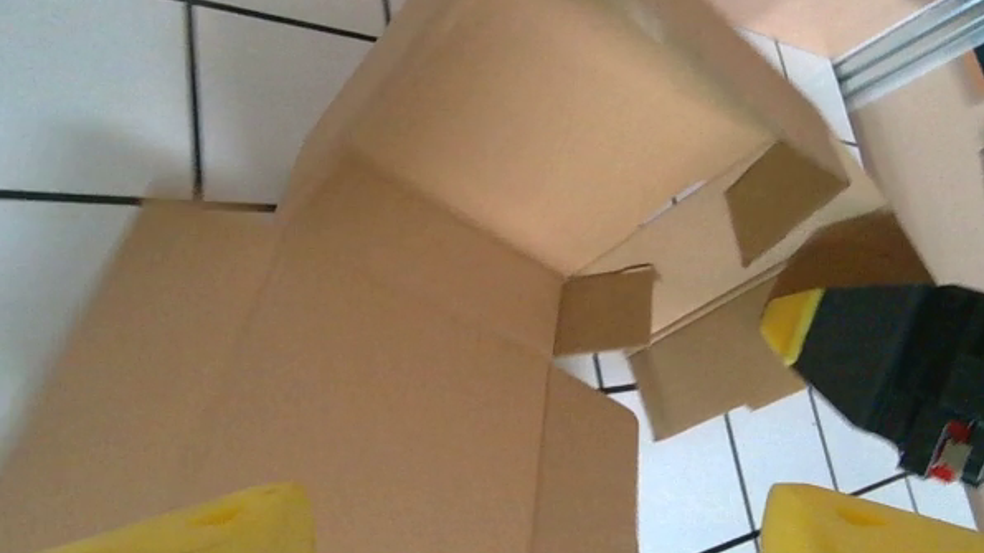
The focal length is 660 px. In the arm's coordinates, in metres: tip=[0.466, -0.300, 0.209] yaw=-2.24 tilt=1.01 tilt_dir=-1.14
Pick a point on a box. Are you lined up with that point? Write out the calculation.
Box: at (354, 344)
Going straight down, the gripper lands at: (236, 534)
Offset right in the picture ≈ 0.035 m
Offset up in the picture ≈ 0.076 m
Picture right, in the arm's axes = (cos(yaw), sin(yaw)) = (cos(-2.24), sin(-2.24)) = (-0.620, -0.784)
Picture up, in the arm's axes = (-sin(yaw), cos(yaw)) = (0.784, -0.620)
Move = offset right · picture right + offset up · picture up = 0.035 · (-0.620, -0.784) + 0.076 · (0.784, -0.620) = (0.038, -0.075) m
Target = tip + move = (0.466, -0.300) + (0.038, -0.075) = (0.504, -0.375) m
Length of the move = √(0.038² + (-0.075)²) = 0.084 m
Lined up (within 0.02 m)? 0.084 ≥ 0.02, so no
